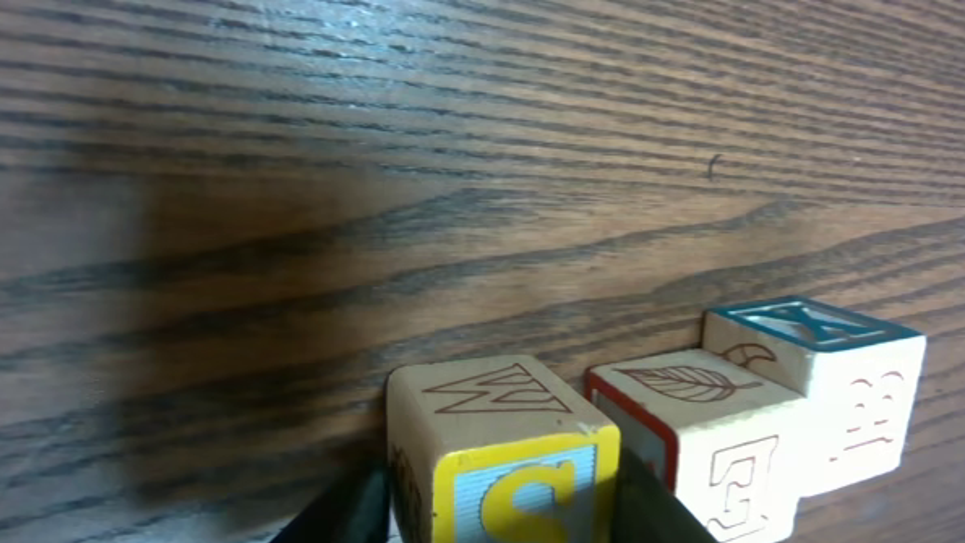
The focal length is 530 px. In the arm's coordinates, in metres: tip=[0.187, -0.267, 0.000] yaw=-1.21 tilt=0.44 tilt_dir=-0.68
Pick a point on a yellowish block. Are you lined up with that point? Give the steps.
Yellowish block: pixel (503, 443)
Where the gripper would land: (483, 479)
Gap right in the image ≈ -0.004 m
Gap up in the image ≈ 0.018 m
Image right, in the arm's axes = (cos(yaw), sin(yaw)) = (cos(-1.21), sin(-1.21)) = (0.353, -0.936)
Image up, in the arm's axes = (-sin(yaw), cos(yaw)) = (0.936, 0.353)
Move = gap right × image right + gap up × image up = -0.004 × (0.353, -0.936) + 0.018 × (0.936, 0.353) = (0.015, 0.010) m
Goal = tip + move = (0.187, -0.267) + (0.015, 0.010) = (0.202, -0.257) m
Distance to move = √(0.015² + 0.010²) = 0.018 m
Lined up (within 0.02 m)? 0.018 < 0.02, so yes
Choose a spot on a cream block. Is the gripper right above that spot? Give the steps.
Cream block: pixel (711, 422)
Where the gripper would land: (483, 479)
Gap right in the image ≈ 0.035 m
Gap up in the image ≈ 0.013 m
Image right, in the arm's axes = (cos(yaw), sin(yaw)) = (cos(-1.21), sin(-1.21)) = (0.353, -0.936)
Image up, in the arm's axes = (-sin(yaw), cos(yaw)) = (0.936, 0.353)
Move = gap right × image right + gap up × image up = 0.035 × (0.353, -0.936) + 0.013 × (0.936, 0.353) = (0.025, -0.028) m
Goal = tip + move = (0.187, -0.267) + (0.025, -0.028) = (0.212, -0.295) m
Distance to move = √(0.025² + (-0.028)²) = 0.038 m
Lined up (within 0.02 m)? 0.038 ≥ 0.02, so no
